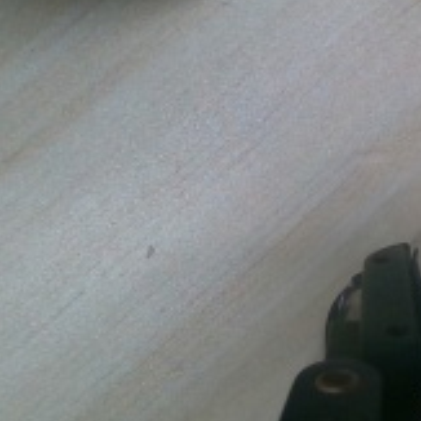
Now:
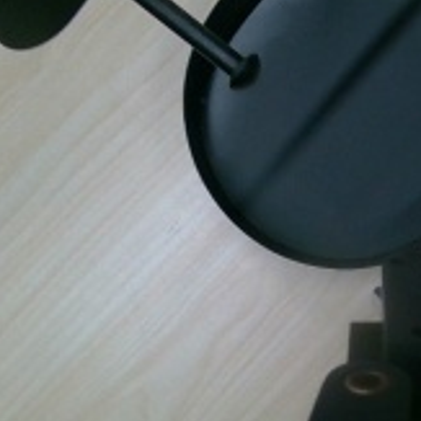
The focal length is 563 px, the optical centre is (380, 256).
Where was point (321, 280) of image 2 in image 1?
out of view
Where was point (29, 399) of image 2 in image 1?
out of view
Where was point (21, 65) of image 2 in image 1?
out of view
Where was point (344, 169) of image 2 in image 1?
out of view
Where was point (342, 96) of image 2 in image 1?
out of view
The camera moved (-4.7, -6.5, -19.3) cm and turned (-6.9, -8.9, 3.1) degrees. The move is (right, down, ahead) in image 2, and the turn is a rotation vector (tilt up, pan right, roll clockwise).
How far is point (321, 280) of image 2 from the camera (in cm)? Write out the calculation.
Match in image 1: out of view, so can't triangulate
Depth: about 30.4 cm
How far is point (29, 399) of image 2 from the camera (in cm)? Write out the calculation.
Match in image 1: out of view, so can't triangulate
Depth: about 30.4 cm
